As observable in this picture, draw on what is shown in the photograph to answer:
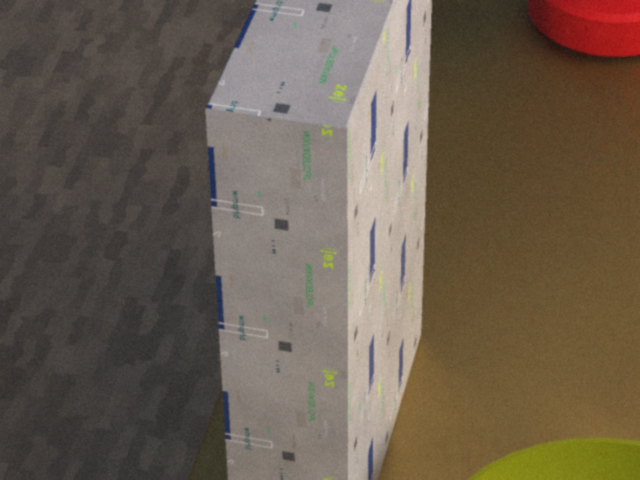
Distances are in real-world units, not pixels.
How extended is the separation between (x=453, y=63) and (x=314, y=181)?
50.7 cm

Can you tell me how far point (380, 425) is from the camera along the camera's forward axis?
1.045 m

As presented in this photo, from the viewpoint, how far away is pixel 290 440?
37.75 inches

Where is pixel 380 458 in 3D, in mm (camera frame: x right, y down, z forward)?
(32, 115, 1063)

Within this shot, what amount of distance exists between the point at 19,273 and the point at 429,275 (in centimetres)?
145.4

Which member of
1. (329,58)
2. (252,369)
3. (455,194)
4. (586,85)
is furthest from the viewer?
(586,85)

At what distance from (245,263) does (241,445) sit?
12.0 centimetres

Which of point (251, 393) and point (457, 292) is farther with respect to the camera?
point (457, 292)

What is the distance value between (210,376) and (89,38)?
2.359ft

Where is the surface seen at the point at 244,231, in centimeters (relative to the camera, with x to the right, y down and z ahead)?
(-3.3, -0.4, 87.7)

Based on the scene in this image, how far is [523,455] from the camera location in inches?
39.06

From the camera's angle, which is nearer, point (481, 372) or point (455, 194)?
point (481, 372)

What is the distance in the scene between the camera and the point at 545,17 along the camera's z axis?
4.416 feet

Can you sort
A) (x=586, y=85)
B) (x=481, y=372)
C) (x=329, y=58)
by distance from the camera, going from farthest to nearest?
(x=586, y=85)
(x=481, y=372)
(x=329, y=58)

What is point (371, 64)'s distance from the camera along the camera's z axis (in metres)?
0.857

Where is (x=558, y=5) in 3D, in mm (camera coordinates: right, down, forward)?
(157, -154, 1331)

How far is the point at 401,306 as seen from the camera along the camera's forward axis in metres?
1.054

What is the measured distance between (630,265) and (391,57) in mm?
337

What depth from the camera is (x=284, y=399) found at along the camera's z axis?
94.1 centimetres

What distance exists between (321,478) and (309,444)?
0.023 m

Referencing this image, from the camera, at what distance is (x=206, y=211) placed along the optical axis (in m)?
2.655

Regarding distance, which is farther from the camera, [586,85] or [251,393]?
[586,85]

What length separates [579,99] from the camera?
130.8 centimetres
